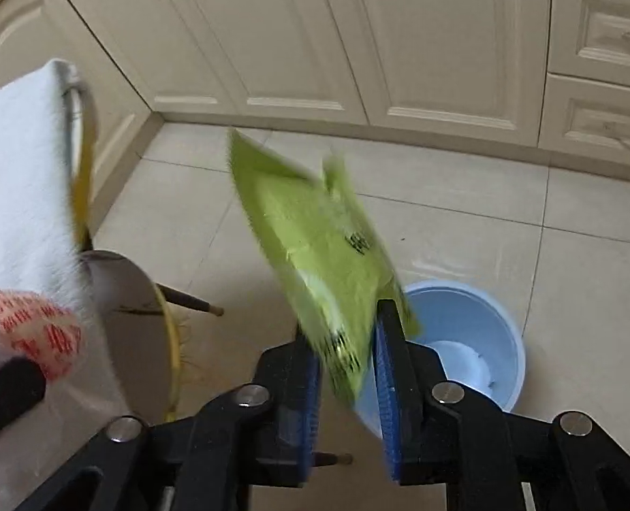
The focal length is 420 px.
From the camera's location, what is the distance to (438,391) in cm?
7.8

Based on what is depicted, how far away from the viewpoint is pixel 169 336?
17.62 inches

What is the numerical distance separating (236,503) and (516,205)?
0.940 m

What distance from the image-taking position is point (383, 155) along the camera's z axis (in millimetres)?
1034

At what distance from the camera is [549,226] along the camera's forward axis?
81.6cm

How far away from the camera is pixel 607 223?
0.768 metres

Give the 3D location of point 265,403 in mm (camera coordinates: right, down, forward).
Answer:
(-10, 29, 78)

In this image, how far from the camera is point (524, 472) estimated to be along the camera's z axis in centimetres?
6.3

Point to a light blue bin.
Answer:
(477,337)

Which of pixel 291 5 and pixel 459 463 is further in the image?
pixel 291 5

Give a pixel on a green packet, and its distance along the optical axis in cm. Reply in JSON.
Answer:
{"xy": [324, 254], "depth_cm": 11.1}

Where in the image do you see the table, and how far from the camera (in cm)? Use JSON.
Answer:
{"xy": [4, 179], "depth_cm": 24.4}

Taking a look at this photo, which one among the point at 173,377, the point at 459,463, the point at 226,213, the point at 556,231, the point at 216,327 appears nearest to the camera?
the point at 459,463

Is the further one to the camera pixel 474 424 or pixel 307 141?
pixel 307 141

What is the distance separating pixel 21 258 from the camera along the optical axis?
0.192 meters

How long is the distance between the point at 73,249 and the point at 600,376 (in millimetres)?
850

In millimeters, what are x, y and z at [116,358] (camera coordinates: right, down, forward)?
(-233, 127, 449)

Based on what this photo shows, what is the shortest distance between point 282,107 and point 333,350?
41.02 inches

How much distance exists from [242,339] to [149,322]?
49.1cm

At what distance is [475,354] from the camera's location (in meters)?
0.747
